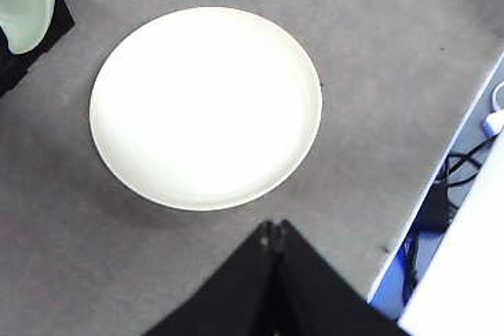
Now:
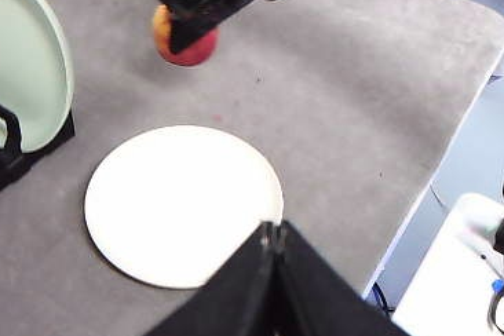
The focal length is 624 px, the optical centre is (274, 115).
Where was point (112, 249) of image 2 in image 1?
[126, 168]
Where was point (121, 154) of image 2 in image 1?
[129, 49]
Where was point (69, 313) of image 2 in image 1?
[86, 241]
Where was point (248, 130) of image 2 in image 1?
[277, 3]
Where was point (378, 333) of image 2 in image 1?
on the gripper
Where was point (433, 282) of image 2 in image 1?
[503, 183]
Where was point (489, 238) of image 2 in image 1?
out of view
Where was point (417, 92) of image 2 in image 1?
out of view
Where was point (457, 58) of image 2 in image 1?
out of view
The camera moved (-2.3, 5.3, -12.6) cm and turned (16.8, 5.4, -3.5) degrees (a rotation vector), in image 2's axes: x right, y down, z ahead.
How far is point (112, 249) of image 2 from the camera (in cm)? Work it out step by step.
Same point in image 1: (126, 168)
Lens distortion: small
With the camera's turn undone = (126, 168) rotated by (-16.8, -5.4, 3.5) degrees = (40, 355)
Disparity in y = 355 - 249 = 106 px
Pixels from centre = 355 - 115 = 240 px
Depth = (focal length * move down - pixels from centre * move ahead) / disparity = (624 * 5.3 - 240 * (-12.6)) / 106 = (3307.2 - (-3024)) / 106 = 6331.2 / 106 = 59.7 cm
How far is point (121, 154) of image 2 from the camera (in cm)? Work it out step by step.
Same point in image 1: (129, 49)
Lens distortion: small
With the camera's turn undone = (129, 49) rotated by (-16.8, -5.4, 3.5) degrees = (62, 223)
Disparity in y = 223 - 154 = 69 px
Pixels from centre = 223 - 115 = 108 px
Depth = (focal length * move down - pixels from centre * move ahead) / disparity = (624 * 5.3 - 108 * (-12.6)) / 69 = (3307.2 - (-1360.8)) / 69 = 4668 / 69 = 67.7 cm
